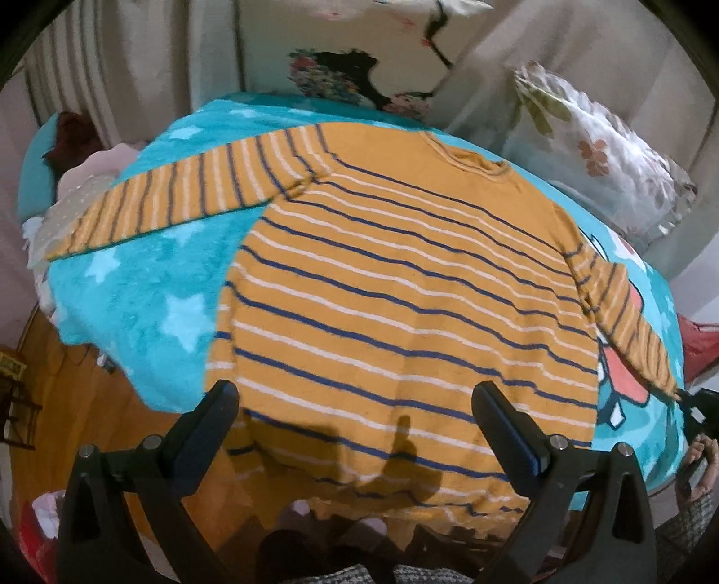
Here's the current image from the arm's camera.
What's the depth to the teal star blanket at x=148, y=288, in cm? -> 20.5
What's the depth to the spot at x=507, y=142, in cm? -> 38.4
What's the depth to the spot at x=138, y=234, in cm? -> 22.6
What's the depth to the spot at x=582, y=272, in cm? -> 27.1
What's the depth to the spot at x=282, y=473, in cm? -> 16.7
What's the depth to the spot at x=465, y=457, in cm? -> 16.1
